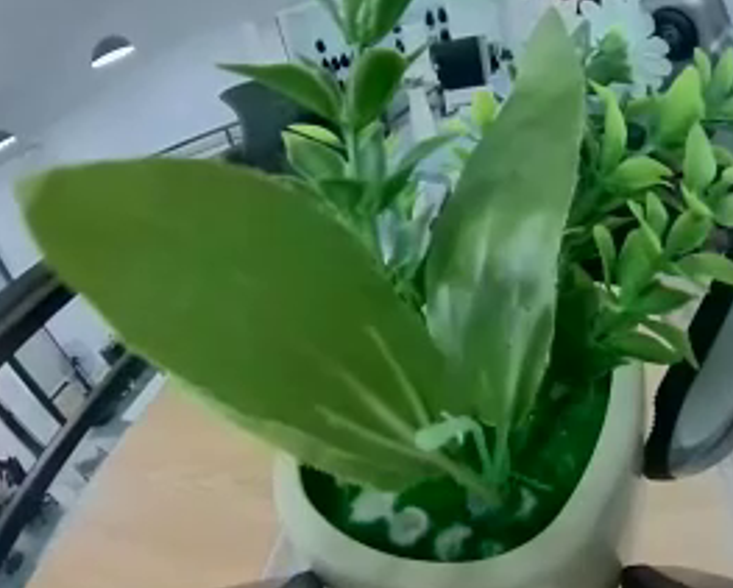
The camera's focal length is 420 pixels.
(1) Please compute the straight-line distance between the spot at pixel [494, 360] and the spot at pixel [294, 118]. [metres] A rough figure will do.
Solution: ~1.13 metres
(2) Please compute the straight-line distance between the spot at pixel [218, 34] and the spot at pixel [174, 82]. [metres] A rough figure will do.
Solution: ~0.87 metres
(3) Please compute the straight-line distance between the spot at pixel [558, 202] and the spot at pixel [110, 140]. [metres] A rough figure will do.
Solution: ~7.47 metres
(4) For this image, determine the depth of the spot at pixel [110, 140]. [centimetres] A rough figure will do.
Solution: 605 centimetres.
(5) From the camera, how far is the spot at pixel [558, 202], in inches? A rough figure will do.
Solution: Roughly 3 inches from the viewpoint.
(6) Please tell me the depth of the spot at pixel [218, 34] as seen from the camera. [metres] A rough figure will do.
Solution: Around 5.45 metres.
